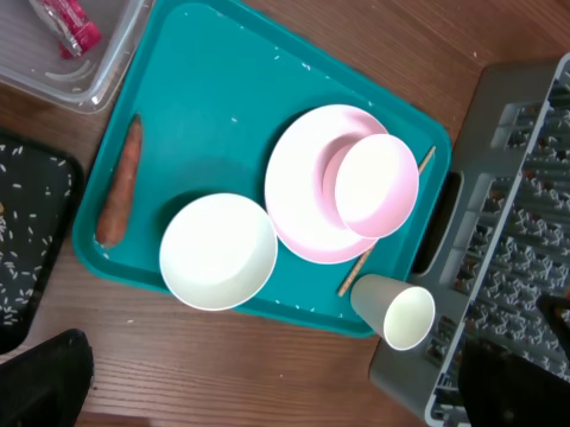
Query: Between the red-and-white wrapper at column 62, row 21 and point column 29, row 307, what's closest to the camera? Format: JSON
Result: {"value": "red-and-white wrapper at column 62, row 21"}
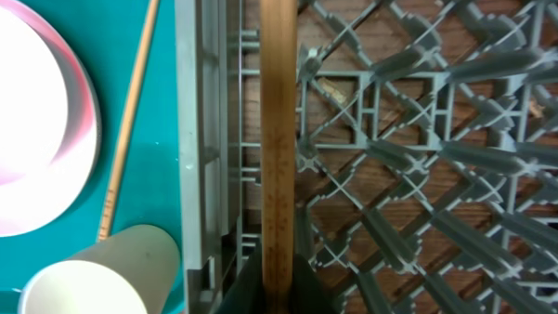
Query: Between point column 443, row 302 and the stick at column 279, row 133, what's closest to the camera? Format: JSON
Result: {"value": "stick at column 279, row 133"}
